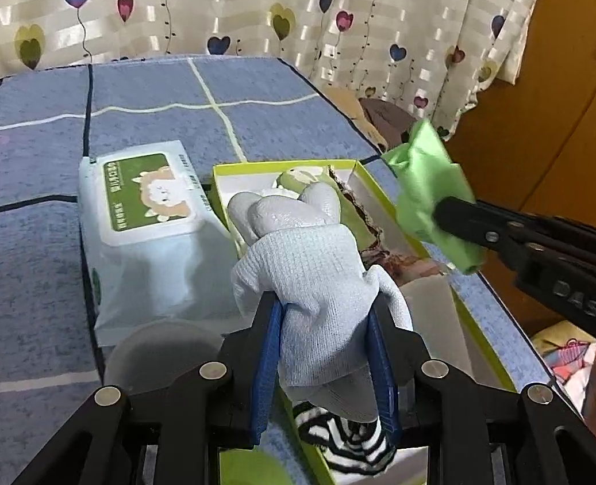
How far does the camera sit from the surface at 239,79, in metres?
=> 0.492m
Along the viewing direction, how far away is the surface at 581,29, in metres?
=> 0.549m
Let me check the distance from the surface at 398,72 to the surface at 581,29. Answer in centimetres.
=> 54.5cm
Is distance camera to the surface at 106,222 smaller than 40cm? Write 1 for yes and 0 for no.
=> 1
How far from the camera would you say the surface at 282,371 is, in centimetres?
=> 12.0cm
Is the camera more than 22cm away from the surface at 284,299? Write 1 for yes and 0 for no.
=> 0
